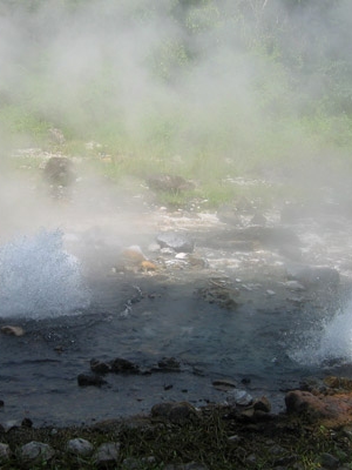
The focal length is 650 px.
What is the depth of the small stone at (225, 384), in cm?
395.3
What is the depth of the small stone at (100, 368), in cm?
409.0
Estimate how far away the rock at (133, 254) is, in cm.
641.8
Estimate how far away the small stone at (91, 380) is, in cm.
393.8
